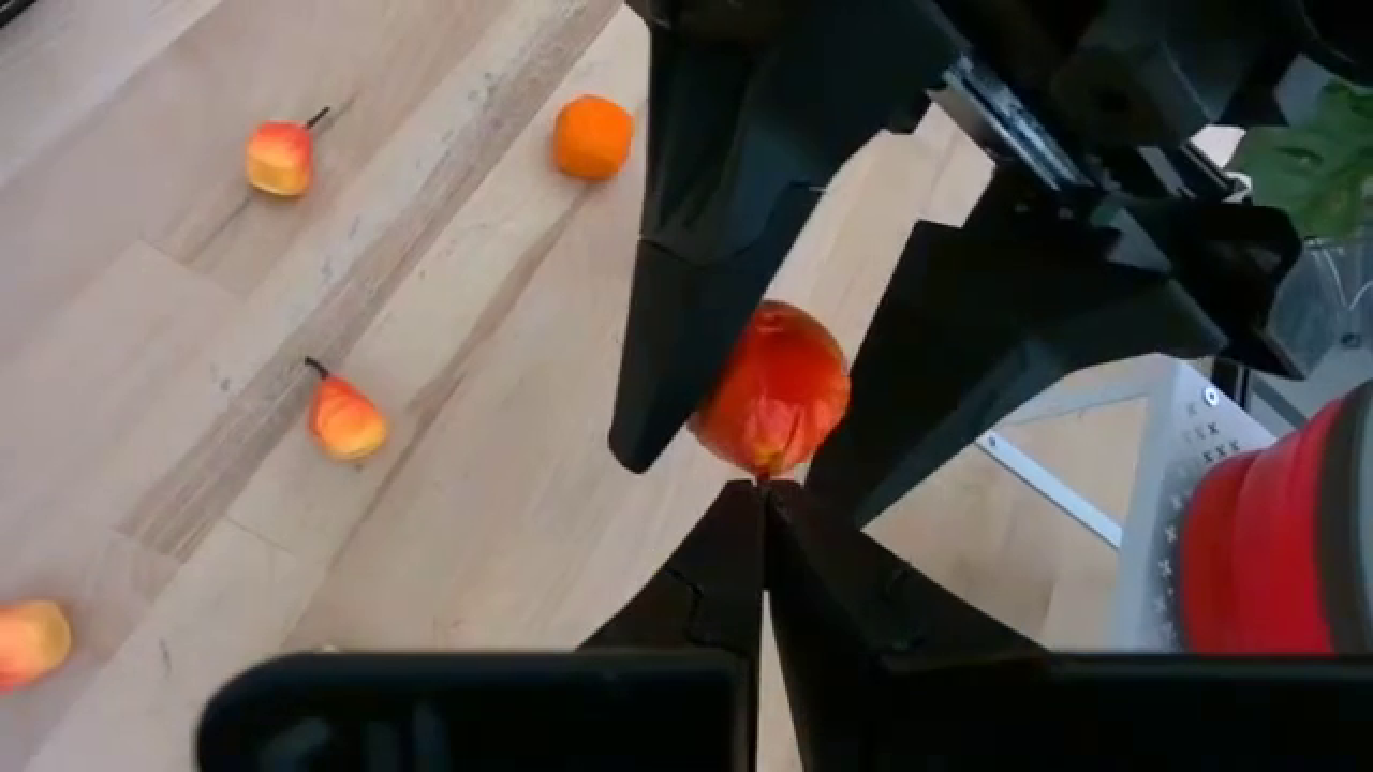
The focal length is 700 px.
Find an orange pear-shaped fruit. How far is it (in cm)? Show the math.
Location: (350, 429)
Opposite edges: (313, 433), (356, 391)
Span in the image = sqrt((356 - 313)**2 + (433 - 391)**2) = 60 px
True span ~ 2.3 cm
Depth = focal length * true span / span in the image = 700 * 2.3 / 60 = 26.8 cm
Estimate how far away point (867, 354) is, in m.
0.146
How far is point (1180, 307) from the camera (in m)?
0.117
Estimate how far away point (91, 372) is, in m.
0.268
